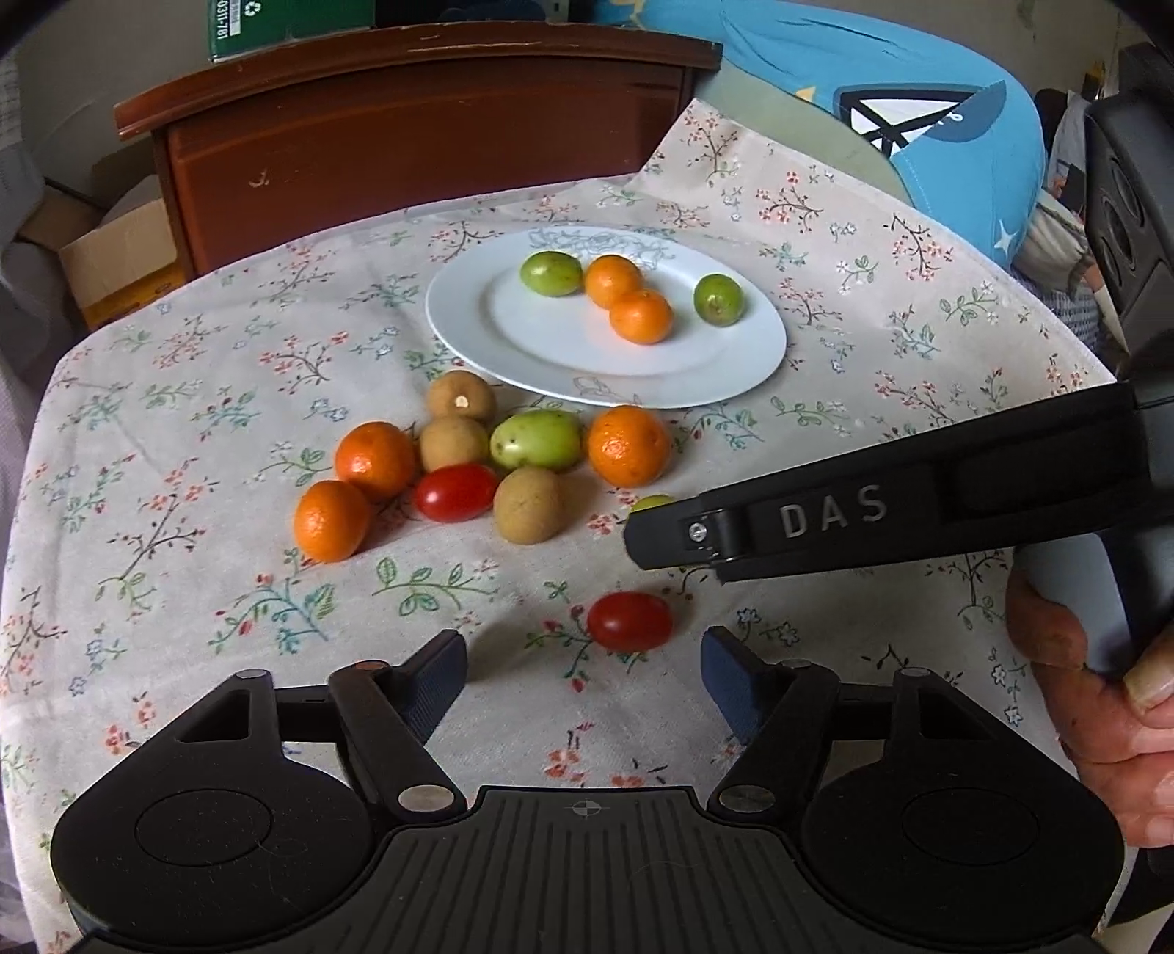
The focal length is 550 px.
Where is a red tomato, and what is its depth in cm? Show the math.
Pixel: (621, 621)
Edge pixels: (586, 622), (673, 622)
Size in pixels = 673 - 586 = 87 px
Physical size ≈ 2.7 cm
Distance from the camera = focal length × physical size / size in pixels = 550 × 2.7 / 87 = 17.1 cm
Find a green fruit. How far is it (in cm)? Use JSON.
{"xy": [548, 273], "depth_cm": 28.8}
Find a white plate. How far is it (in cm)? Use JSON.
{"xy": [548, 346], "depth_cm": 27.0}
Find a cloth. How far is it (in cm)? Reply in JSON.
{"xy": [181, 435], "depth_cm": 21.7}
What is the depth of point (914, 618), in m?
0.183
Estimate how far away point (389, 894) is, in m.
0.043
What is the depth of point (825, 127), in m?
0.320
